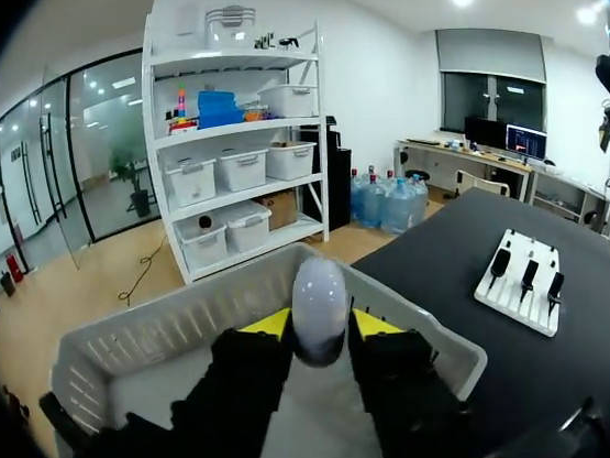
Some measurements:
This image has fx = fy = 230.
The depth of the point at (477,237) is 16 in.
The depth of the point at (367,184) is 77 in.
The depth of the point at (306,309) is 4 in.
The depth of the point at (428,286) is 12 in.
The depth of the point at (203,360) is 8 in.
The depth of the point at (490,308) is 9 in.
